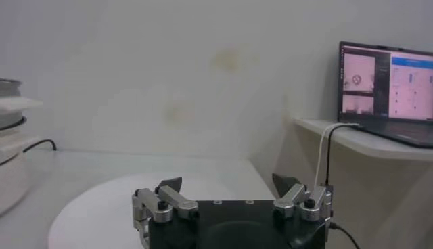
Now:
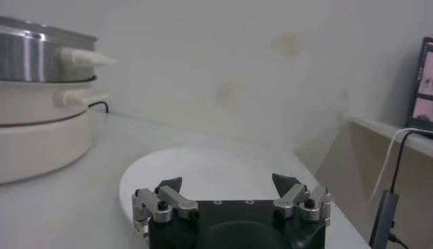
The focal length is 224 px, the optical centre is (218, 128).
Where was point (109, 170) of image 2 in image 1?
[49, 212]
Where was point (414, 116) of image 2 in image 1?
[343, 111]
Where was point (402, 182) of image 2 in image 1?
[348, 171]
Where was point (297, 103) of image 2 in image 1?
[243, 113]
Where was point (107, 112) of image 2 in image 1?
[53, 150]
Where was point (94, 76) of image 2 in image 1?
[22, 119]
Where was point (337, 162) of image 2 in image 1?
[289, 162]
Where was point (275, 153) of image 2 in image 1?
[229, 164]
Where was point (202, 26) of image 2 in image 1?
[141, 53]
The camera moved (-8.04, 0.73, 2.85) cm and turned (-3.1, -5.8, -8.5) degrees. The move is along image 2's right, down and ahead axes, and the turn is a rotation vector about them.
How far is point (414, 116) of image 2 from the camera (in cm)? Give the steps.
In image 1: (343, 111)
Lens distortion: small
Without the rotation = (343, 111) rotated by (3.1, 5.8, 8.5) degrees = (377, 119)
Parallax in x = 377 - 414 = -37 px
Pixels from centre = 377 - 218 = 159 px
Depth = (focal length * move right - pixels from centre * move ahead) / parallax = (224 * (-8.04) - 159 * 2.85) / (-37) = (-1800.96 - 453.15) / (-37) = -2254.11 / (-37) = 60.9 cm
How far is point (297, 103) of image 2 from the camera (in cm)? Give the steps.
In image 1: (243, 113)
Lens distortion: small
Without the rotation = (243, 113) rotated by (3.1, 5.8, 8.5) degrees = (269, 106)
Parallax in x = 269 - 297 = -28 px
Pixels from centre = 269 - 218 = 51 px
Depth = (focal length * move right - pixels from centre * move ahead) / parallax = (224 * (-8.04) - 51 * 2.85) / (-28) = (-1800.96 - 145.35) / (-28) = -1946.31 / (-28) = 69.5 cm
